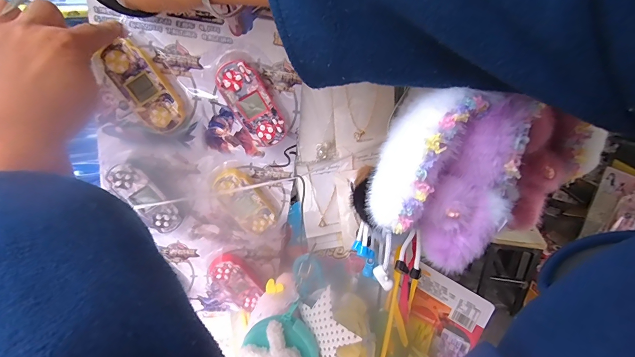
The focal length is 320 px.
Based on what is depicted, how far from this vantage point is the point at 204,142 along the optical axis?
1.114 feet

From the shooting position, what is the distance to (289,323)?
0.333 metres

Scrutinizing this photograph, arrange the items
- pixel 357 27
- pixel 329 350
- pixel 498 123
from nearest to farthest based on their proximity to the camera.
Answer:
pixel 357 27 < pixel 498 123 < pixel 329 350

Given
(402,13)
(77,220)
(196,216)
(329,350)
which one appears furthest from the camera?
(196,216)

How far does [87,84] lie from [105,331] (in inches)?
6.86

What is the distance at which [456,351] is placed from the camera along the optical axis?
50.6cm

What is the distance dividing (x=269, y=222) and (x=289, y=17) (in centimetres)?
22.8

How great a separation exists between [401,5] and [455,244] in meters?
0.181

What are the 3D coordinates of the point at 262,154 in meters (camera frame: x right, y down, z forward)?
(-0.061, -0.027, 0.353)

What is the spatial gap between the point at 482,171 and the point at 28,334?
0.260 meters

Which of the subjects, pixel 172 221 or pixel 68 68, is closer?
pixel 68 68

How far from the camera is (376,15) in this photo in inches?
7.53

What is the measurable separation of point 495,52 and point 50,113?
26.2 cm

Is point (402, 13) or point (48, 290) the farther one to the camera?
point (402, 13)

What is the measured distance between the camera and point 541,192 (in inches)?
11.88

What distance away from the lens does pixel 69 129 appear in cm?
20.0

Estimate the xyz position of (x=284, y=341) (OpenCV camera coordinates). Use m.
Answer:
(-0.034, 0.165, 0.324)

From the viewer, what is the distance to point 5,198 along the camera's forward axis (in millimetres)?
141

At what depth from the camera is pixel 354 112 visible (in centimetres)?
35.1

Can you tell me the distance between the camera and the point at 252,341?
1.079 feet

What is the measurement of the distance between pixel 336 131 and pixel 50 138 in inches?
9.84

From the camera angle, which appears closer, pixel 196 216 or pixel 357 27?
pixel 357 27

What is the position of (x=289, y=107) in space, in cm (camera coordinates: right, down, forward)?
(-2.9, -7.5, 33.6)
